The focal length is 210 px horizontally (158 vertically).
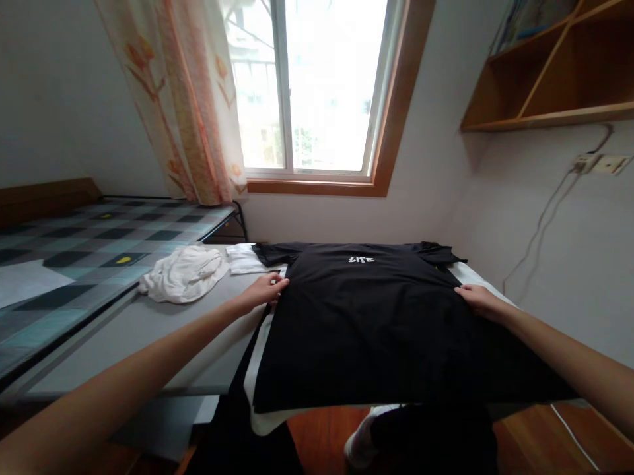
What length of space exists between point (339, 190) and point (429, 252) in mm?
849

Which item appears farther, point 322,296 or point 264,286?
point 322,296

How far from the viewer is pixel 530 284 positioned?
86.9 centimetres

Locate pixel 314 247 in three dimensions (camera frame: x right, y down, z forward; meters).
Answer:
(-0.004, 0.044, 0.664)

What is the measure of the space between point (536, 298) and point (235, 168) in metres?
1.711

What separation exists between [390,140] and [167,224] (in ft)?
4.188

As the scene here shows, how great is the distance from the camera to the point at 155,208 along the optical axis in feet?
4.055

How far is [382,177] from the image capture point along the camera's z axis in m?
1.233

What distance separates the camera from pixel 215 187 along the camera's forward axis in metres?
1.181

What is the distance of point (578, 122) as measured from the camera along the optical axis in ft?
2.205

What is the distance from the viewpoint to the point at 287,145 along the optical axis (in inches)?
48.10

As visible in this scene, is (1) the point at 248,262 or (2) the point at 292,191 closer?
(1) the point at 248,262

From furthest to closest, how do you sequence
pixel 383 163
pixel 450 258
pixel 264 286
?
pixel 383 163, pixel 450 258, pixel 264 286

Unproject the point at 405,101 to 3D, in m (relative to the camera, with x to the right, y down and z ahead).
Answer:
(0.444, -0.899, 1.016)

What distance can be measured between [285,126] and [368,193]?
2.209ft

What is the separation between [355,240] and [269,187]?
2.325 feet

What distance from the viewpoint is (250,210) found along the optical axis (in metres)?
1.433

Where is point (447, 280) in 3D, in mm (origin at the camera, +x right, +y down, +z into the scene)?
(324, 143, 495)

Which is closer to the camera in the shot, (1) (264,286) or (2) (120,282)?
(1) (264,286)

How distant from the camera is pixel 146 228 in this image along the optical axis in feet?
3.302

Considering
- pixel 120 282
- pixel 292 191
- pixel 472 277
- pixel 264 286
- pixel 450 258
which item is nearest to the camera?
pixel 264 286

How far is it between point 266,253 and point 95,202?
1376mm

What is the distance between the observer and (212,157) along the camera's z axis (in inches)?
43.01
